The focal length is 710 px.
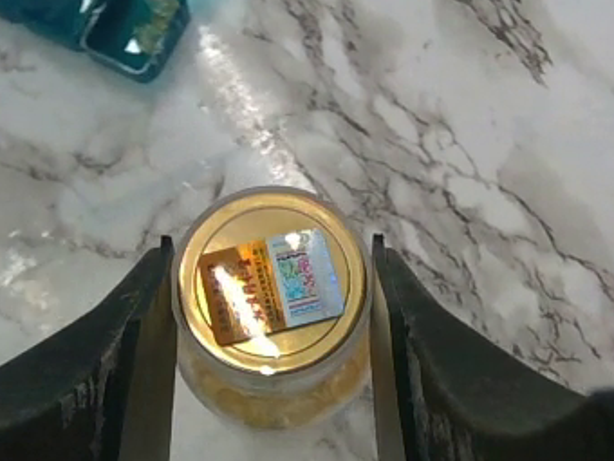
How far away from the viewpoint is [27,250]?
273mm

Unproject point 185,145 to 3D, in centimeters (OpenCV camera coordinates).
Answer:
(-4.8, -3.4, 27.7)

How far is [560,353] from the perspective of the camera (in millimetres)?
269

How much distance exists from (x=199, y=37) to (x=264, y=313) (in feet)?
0.58

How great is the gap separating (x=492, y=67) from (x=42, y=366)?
0.23 metres

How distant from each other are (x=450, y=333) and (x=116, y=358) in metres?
0.05

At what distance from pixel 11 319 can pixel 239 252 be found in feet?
0.55

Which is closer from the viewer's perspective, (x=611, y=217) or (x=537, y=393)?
(x=537, y=393)

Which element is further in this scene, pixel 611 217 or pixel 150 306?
pixel 611 217

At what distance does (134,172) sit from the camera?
27.6cm

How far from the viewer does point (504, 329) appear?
0.27 meters

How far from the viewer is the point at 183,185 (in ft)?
0.91

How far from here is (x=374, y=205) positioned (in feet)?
0.90

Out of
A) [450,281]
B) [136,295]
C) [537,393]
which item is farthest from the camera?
[450,281]

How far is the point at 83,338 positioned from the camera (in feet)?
0.33

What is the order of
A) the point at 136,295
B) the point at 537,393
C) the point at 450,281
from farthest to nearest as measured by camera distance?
the point at 450,281 → the point at 136,295 → the point at 537,393

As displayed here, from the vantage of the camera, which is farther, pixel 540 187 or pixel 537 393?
pixel 540 187

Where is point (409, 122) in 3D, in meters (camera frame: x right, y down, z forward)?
(0.040, -0.043, 0.279)

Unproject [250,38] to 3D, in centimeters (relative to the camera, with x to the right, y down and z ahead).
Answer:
(-2.3, -7.7, 28.2)

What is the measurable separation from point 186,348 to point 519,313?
0.17 m

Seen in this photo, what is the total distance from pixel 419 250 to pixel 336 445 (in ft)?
0.26

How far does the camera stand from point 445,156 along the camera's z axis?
0.910 ft

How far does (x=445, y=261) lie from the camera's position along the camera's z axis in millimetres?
273
